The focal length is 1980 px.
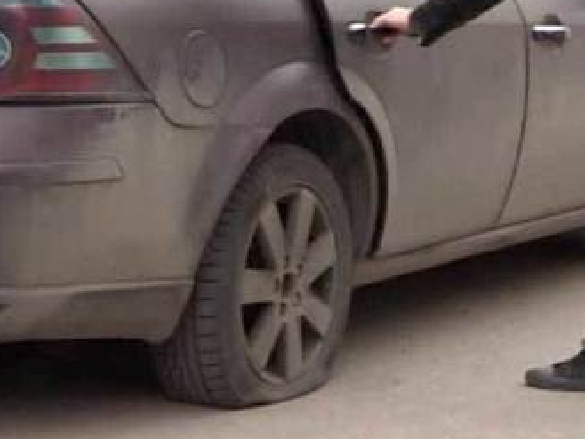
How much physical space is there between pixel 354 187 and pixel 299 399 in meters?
0.56

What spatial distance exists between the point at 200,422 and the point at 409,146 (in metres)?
0.95

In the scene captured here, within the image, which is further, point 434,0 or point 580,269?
point 580,269

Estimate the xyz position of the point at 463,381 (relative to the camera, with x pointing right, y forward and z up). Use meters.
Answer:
(0.45, 5.38, -0.43)

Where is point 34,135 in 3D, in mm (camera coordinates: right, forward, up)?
(-542, 4148, 177)

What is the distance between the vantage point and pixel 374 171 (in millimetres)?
5112

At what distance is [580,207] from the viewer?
626cm

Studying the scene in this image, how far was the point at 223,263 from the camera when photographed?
15.2 feet

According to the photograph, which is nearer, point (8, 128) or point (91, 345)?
point (8, 128)

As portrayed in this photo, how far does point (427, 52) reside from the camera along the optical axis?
5.25m

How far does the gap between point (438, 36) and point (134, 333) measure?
1.10m

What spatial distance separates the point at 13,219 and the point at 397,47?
137 centimetres

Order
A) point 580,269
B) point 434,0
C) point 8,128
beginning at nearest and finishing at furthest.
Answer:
1. point 8,128
2. point 434,0
3. point 580,269

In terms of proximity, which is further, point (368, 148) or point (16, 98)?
point (368, 148)

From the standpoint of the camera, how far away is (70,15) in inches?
165

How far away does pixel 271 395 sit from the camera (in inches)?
195

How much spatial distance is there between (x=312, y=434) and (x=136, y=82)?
101cm

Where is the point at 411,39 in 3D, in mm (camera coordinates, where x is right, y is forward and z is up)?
(305, 5159, 463)

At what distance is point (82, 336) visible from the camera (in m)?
4.40

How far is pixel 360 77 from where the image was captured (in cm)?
495

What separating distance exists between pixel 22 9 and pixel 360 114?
1124mm

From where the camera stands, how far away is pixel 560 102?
232 inches

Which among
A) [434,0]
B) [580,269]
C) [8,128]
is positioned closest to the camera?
[8,128]
